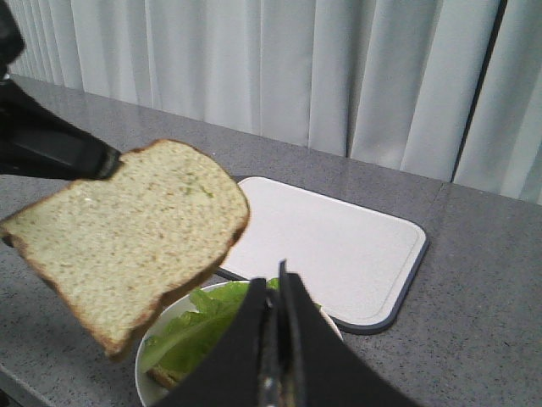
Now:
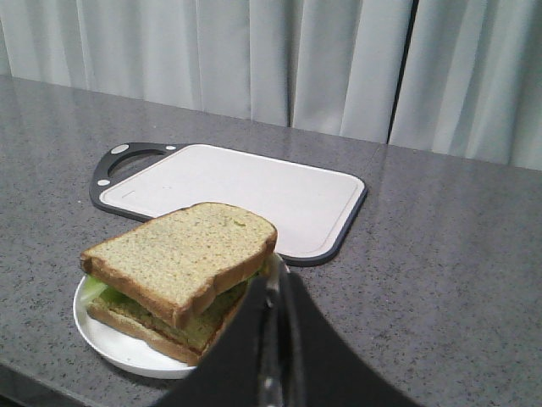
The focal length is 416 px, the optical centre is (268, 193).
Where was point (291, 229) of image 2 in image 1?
[347, 287]
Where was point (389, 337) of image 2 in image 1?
out of view
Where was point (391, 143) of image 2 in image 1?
[456, 182]
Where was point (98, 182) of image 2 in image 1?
hidden
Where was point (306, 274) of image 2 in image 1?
[361, 344]
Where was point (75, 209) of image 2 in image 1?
hidden
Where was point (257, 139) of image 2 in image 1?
[313, 171]
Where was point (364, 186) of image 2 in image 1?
[426, 236]
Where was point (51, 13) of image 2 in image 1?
[121, 35]
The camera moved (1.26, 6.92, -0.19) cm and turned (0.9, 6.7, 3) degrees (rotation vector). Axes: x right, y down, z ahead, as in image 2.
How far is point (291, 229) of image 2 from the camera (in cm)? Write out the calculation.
Same point in image 1: (347, 287)
Lens distortion: small
With the camera's turn undone = (347, 287) rotated by (-0.9, -6.7, -3) degrees = (303, 289)
Disparity in y = 289 − 229 = 60 px
Pixels from centre = 289 − 193 = 96 px
Depth = (focal length × move down − pixels from centre × move ahead) / disparity = (416 × 6.92 − 96 × (-0.19)) / 60 = (2878.72 − (-18.24)) / 60 = 2896.96 / 60 = 48.3 cm
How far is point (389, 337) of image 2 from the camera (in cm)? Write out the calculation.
Same point in image 1: out of view, so can't triangulate
Depth by eye ≈ 34.9 cm
